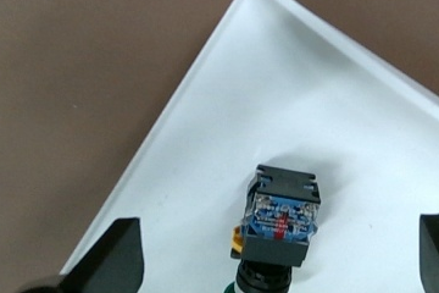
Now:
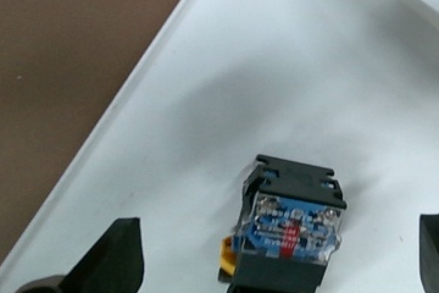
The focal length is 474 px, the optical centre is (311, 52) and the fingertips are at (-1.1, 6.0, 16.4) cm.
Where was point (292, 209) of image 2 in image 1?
[281, 204]
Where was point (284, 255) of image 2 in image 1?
[277, 238]
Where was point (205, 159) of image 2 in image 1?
[218, 169]
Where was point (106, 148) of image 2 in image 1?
[147, 164]
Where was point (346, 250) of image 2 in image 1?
[328, 235]
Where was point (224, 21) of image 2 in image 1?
[228, 70]
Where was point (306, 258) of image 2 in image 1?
[293, 240]
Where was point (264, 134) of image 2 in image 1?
[262, 150]
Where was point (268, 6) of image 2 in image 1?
[261, 59]
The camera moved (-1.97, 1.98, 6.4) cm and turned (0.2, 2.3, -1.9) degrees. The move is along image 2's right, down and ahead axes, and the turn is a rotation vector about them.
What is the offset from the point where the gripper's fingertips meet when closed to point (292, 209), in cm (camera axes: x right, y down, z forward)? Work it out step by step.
Match in image 1: (281, 204)
Lens distortion: small
With the camera's turn undone = (281, 204) rotated by (-0.2, -2.3, 1.9) degrees = (257, 205)
Disparity in x = 257 - 292 = -35 px
Pixels from centre = 257 - 311 = -54 px
Depth = (focal length · move right - pixels from centre · move ahead) / disparity = (474 · (-1.97) - (-54) · 6.4) / (-35) = (-933.78 - (-345.6)) / (-35) = -588.18 / (-35) = 16.8 cm
Right of the camera = (x - centre x) · depth / focal length = (292 - 311) · 16.8 / 474 = -0.7 cm
Down from the camera = (y - centre y) · depth / focal length = (209 - 52) · 16.8 / 474 = 5.6 cm
From the fingertips = (right, down, depth) - fingertips = (-0.7, 5.6, 16.8) - (-1.1, 6.0, 16.4) = (0.4, -0.4, 0.4) cm
Between the fingers? yes
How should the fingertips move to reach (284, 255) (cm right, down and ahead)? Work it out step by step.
Match in image 1: (277, 238)
Lens distortion: small
With the camera's turn undone = (277, 238) rotated by (-0.2, -2.3, 1.9) degrees = (252, 239)
Disparity in x = 252 - 284 = -32 px
Pixels from centre = 252 - 311 = -59 px
Depth = (focal length · move right - pixels from centre · move ahead) / disparity = (474 · (-1.97) - (-59) · 6.4) / (-32) = (-933.78 - (-377.6)) / (-32) = -556.18 / (-32) = 17.4 cm
Right of the camera = (x - centre x) · depth / focal length = (284 - 311) · 17.4 / 474 = -1.0 cm
Down from the camera = (y - centre y) · depth / focal length = (255 - 52) · 17.4 / 474 = 7.5 cm
From the fingertips = (right, down, depth) - fingertips = (-1.0, 7.5, 17.4) - (-1.1, 6.0, 16.4) = (0.1, 1.5, 1.0) cm
Between the fingers? maybe
